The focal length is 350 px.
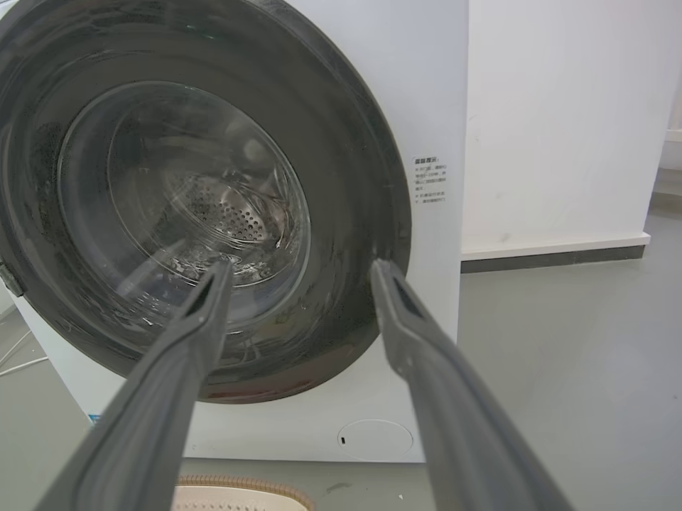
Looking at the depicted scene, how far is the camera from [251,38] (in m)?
0.261

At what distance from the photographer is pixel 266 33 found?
25.8 centimetres

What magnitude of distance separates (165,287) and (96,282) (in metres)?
0.085

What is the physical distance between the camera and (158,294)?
449 mm

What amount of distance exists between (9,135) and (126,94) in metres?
0.133

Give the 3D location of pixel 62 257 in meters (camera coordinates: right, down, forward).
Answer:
(-0.337, 0.002, 0.383)

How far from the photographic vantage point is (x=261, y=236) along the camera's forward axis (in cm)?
43.1

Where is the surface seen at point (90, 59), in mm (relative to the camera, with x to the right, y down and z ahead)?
(-225, -178, 283)

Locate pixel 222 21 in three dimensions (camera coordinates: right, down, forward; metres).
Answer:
(-0.092, -0.182, 0.257)

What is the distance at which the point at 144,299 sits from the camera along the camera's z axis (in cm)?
44.1

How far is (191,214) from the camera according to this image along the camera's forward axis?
430 millimetres

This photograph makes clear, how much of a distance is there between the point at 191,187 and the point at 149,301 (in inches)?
6.58

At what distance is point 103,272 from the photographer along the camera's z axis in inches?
16.28

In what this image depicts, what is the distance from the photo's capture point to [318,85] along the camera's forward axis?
0.273m

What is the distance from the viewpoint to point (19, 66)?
277mm
